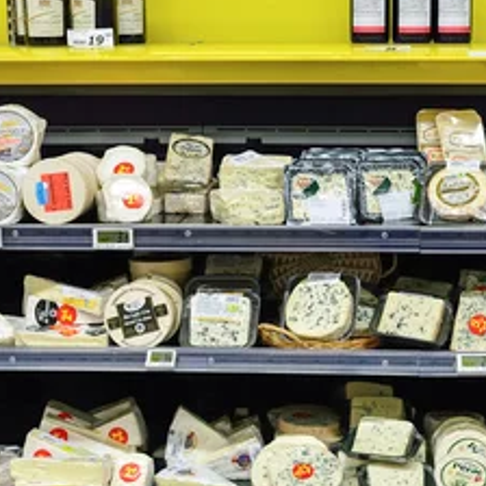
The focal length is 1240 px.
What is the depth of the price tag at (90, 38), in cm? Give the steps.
Endpoints: (66, 38), (114, 38)
True span ≈ 12.7 cm
Span in pixels = 114 − 66 = 48 px
Distance = focal length × true span ÷ span in pixels = 1240 × 12.7 ÷ 48 = 328.1 cm
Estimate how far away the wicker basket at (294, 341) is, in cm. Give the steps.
Endpoints: (257, 333), (375, 347)
True span ≈ 32.0 cm
Span in pixels = √((375 − 257)² + (347 − 333)²) = 119 px
Distance = focal length × true span ÷ span in pixels = 1240 × 32.0 ÷ 119 = 333.4 cm
